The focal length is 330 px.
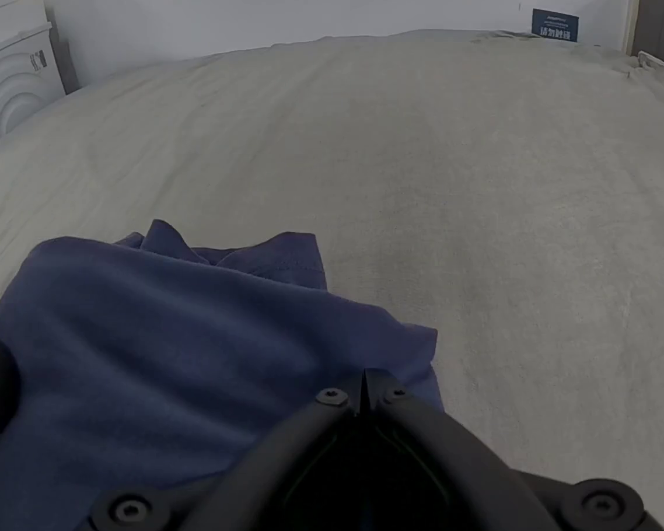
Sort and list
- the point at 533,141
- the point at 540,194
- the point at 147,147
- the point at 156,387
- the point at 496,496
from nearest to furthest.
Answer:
the point at 496,496 < the point at 156,387 < the point at 540,194 < the point at 533,141 < the point at 147,147

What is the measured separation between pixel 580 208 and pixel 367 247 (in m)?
0.157

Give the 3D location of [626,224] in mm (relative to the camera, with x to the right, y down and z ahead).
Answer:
(206, -23, 169)

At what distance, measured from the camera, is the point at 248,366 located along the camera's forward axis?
0.411ft

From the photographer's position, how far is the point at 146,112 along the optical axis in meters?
0.436

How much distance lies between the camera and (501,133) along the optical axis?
26.4 centimetres

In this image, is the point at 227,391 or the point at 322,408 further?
the point at 227,391

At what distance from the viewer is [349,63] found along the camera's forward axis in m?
0.493

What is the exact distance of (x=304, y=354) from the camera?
124 mm

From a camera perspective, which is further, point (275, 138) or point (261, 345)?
point (275, 138)

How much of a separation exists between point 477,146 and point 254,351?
0.241 m

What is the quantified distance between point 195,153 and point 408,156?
0.668ft

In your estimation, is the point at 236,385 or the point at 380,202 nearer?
the point at 236,385

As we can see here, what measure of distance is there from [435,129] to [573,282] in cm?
19.1

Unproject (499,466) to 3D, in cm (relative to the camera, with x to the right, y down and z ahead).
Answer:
(3.3, 4.3, 5.5)

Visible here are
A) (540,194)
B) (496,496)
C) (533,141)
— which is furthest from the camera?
(533,141)

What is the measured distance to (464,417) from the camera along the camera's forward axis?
0.119 m

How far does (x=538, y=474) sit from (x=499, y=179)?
196mm

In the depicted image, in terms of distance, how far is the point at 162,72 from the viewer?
75.7 centimetres

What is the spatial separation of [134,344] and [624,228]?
295 mm

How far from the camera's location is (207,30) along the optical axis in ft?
2.972

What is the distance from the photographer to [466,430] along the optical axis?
6.9 cm

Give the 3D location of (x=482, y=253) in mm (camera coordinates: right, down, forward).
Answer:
(84, -6, 174)
